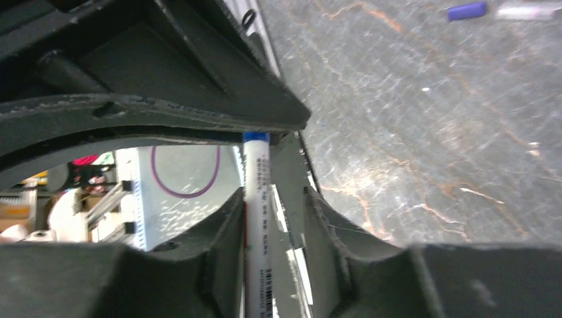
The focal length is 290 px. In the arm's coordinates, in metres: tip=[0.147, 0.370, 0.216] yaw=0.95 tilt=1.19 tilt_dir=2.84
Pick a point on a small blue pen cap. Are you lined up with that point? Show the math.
Small blue pen cap: at (248, 136)
Going straight down, the gripper lands at: (396, 204)
Gap right in the image ≈ 0.011 m, ignoring height (the point only appears left of the landing spot because of the viewpoint)
Gap up in the image ≈ 0.021 m
Image right, in the arm's axes = (cos(yaw), sin(yaw)) = (cos(0.95), sin(0.95)) = (0.582, 0.813)
Image up, in the arm's axes = (-sin(yaw), cos(yaw)) = (-0.813, 0.582)
Move = gap right · image right + gap up · image up = 0.011 · (0.582, 0.813) + 0.021 · (-0.813, 0.582) = (-0.011, 0.021) m
Target = tip + move = (0.147, 0.370) + (-0.011, 0.021) = (0.136, 0.391) m
Length of the move = √((-0.011)² + 0.021²) = 0.024 m
Lined up (within 0.02 m)? 0.024 ≥ 0.02, so no
